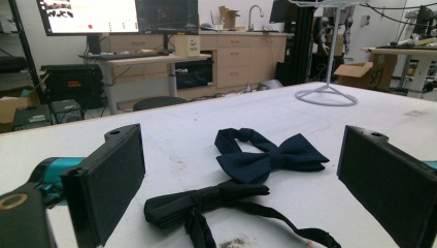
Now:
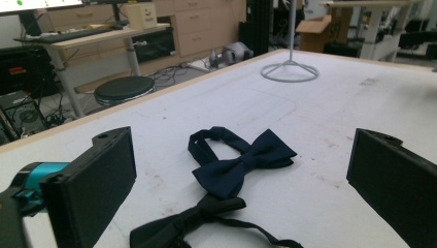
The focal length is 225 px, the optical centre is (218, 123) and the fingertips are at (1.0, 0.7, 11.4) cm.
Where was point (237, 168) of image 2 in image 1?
[263, 161]
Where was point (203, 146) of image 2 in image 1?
[231, 141]
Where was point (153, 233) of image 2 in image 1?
[168, 201]
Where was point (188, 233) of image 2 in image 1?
[204, 210]
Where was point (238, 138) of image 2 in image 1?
[267, 141]
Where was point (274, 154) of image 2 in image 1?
[304, 156]
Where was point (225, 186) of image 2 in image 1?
[248, 174]
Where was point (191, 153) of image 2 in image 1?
[217, 147]
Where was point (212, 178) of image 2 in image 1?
[236, 165]
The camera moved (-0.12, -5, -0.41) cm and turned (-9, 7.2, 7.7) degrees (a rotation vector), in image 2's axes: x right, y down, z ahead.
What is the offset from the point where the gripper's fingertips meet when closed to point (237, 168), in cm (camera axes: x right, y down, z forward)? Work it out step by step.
Match in image 1: (263, 161)
Lens distortion: small
With the camera's turn undone = (263, 161) rotated by (9, -7.2, -7.7) degrees = (236, 121)
Shift in y = 121 - 168 = -47 px
Pixels from centre = 121 - 123 = -2 px
Depth = (focal length * move down - pixels from centre * move ahead) / shift = (225 * (-5) - (-2) * (-0.41)) / (-47) = (-1125 - 0.82) / (-47) = -1125.82 / (-47) = 24.0 cm
Right of the camera = (x - centre x) * depth / focal length = (237 - 218) * 24.0 / 225 = 2.0 cm
Down from the camera = (y - centre y) * depth / focal length = (168 - 123) * 24.0 / 225 = 4.8 cm
Offset = (right, down, depth) - fingertips = (2.0, 4.8, 24.0) - (1.0, 0.7, 11.4) = (1.0, 4.1, 12.6) cm
Would closing now pinch that exact spot? no
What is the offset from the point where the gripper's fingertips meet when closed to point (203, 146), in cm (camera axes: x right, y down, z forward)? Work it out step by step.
Match in image 1: (231, 141)
Lens distortion: small
With the camera's turn undone = (231, 141) rotated by (9, -7.2, -7.7) degrees = (203, 106)
Shift in y = 106 - 146 = -40 px
Pixels from centre = 106 - 123 = -17 px
Depth = (focal length * move down - pixels from centre * move ahead) / shift = (225 * (-5) - (-17) * (-0.41)) / (-40) = (-1125 - 6.97) / (-40) = -1131.97 / (-40) = 28.3 cm
Right of the camera = (x - centre x) * depth / focal length = (203 - 218) * 28.3 / 225 = -1.9 cm
Down from the camera = (y - centre y) * depth / focal length = (146 - 123) * 28.3 / 225 = 2.9 cm
Offset = (right, down, depth) - fingertips = (-1.9, 2.9, 28.3) - (1.0, 0.7, 11.4) = (-2.9, 2.2, 16.9) cm
Would closing now pinch that exact spot? no
